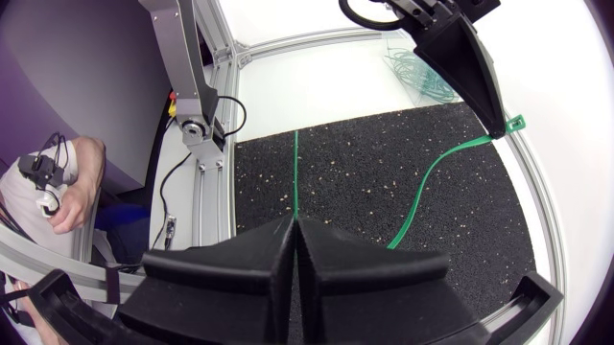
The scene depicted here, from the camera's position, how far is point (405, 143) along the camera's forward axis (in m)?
0.40

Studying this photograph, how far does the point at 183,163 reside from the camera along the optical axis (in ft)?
1.54

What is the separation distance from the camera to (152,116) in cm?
149.2

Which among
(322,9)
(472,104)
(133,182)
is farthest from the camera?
(133,182)

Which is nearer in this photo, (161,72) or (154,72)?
(154,72)

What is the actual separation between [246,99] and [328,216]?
14.61 inches

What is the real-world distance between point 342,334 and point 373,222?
0.33 meters

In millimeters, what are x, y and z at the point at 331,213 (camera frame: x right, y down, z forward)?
(56, 86, 354)

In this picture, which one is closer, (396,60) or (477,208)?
(477,208)

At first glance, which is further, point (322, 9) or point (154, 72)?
point (154, 72)

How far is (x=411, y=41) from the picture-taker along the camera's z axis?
1.196 ft

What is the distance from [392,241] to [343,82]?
0.40m

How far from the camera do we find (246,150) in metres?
0.45

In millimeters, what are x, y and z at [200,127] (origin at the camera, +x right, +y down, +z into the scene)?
(-157, -54, 324)

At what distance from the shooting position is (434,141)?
1.276 feet

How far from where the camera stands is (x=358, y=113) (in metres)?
0.46

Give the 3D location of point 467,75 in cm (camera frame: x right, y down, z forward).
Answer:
(11.7, -6.0, 10.7)

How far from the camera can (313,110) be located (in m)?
0.48

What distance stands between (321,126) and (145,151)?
61.10 inches

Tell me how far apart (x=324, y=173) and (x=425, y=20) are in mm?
312

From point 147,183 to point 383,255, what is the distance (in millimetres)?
1755

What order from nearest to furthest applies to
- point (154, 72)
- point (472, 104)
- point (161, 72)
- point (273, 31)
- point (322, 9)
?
point (472, 104) → point (322, 9) → point (273, 31) → point (154, 72) → point (161, 72)

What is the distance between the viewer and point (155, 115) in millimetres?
1544
